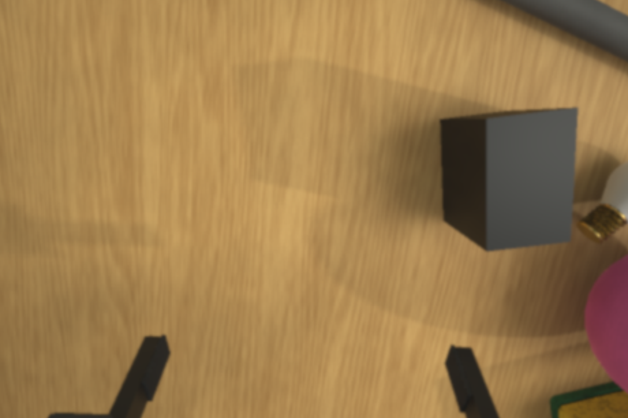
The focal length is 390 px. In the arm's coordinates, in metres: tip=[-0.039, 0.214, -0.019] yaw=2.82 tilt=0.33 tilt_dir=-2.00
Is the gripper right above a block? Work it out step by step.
Block: pixel (509, 176)
Going straight down, the gripper lands at: (305, 281)
Error right in the image ≈ 0.062 m
Error up in the image ≈ 0.054 m
Image right, in the arm's axes = (cos(yaw), sin(yaw)) = (cos(2.82), sin(2.82)) = (-0.949, 0.316)
Image up, in the arm's axes = (-sin(yaw), cos(yaw)) = (-0.316, -0.949)
Move = error right * image right + error up * image up = 0.062 * (-0.949, 0.316) + 0.054 * (-0.316, -0.949) = (-0.076, -0.032) m
New position = tip + move = (-0.039, 0.214) + (-0.076, -0.032) = (-0.115, 0.182) m
Distance to move = sqrt((-0.076)^2 + (-0.032)^2) = 0.082 m
Lined up (within 0.02 m)? 0.082 >= 0.02, so no
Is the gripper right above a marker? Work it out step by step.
Marker: pixel (571, 11)
Going straight down, the gripper lands at: (305, 281)
Error right in the image ≈ 0.089 m
Error up in the image ≈ 0.109 m
Image right, in the arm's axes = (cos(yaw), sin(yaw)) = (cos(2.82), sin(2.82)) = (-0.949, 0.316)
Image up, in the arm's axes = (-sin(yaw), cos(yaw)) = (-0.316, -0.949)
Move = error right * image right + error up * image up = 0.089 * (-0.949, 0.316) + 0.109 * (-0.316, -0.949) = (-0.119, -0.075) m
New position = tip + move = (-0.039, 0.214) + (-0.119, -0.075) = (-0.158, 0.139) m
Distance to move = sqrt((-0.119)^2 + (-0.075)^2) = 0.141 m
Lined up (within 0.02 m)? 0.141 >= 0.02, so no
